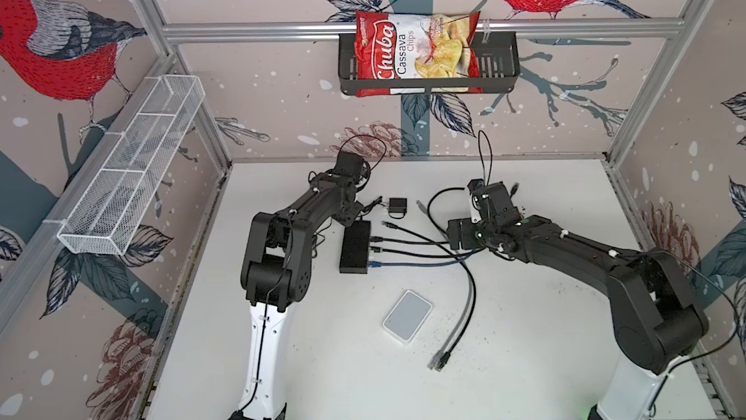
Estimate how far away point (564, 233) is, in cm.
63.6
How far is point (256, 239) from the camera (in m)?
0.628
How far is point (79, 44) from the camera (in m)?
0.746
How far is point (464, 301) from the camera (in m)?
0.941
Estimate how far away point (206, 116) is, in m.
1.152
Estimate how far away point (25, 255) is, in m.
0.603
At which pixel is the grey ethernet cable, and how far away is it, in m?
(432, 357), 0.856 m
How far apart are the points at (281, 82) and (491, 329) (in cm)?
81.7
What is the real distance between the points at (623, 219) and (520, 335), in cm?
47.1
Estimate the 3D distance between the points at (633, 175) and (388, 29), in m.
0.846
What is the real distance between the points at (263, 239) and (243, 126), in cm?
68.9
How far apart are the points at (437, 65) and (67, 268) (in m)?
0.801
